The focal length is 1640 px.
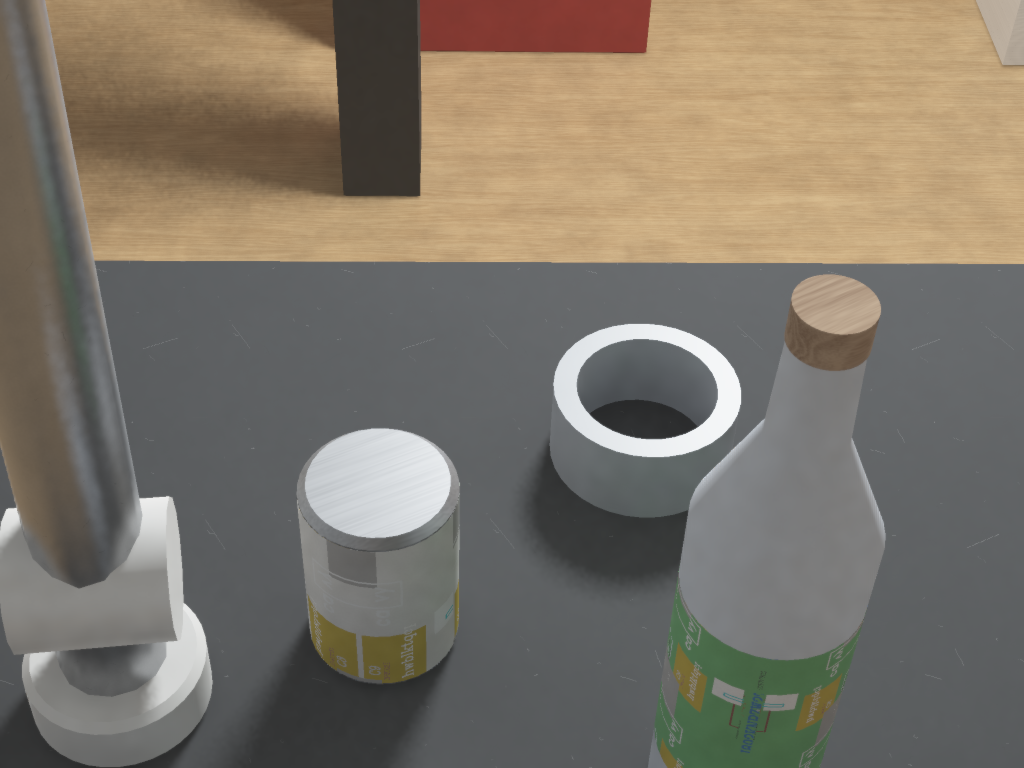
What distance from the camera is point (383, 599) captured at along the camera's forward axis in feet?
2.451

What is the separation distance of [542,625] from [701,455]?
0.122 meters

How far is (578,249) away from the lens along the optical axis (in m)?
2.135

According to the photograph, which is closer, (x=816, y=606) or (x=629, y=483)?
(x=816, y=606)

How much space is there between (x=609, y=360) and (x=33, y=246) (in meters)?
0.404

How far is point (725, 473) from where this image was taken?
0.617 m

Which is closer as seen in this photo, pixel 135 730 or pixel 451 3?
pixel 135 730

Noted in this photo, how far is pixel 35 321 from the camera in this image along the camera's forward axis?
0.597 metres

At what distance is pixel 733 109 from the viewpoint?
2363 mm

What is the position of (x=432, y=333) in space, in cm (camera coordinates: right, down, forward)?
(-4.7, -3.0, 97.5)

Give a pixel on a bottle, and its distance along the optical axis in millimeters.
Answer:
(778, 558), 602 millimeters

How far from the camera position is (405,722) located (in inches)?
30.87

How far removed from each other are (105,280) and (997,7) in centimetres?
184.3

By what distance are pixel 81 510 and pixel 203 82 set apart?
1.798m

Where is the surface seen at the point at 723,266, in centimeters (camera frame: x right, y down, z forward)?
(13.2, -7.3, 102.5)

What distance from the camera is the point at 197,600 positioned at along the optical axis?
83.2 cm

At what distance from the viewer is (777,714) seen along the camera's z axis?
660mm

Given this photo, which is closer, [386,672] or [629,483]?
[386,672]
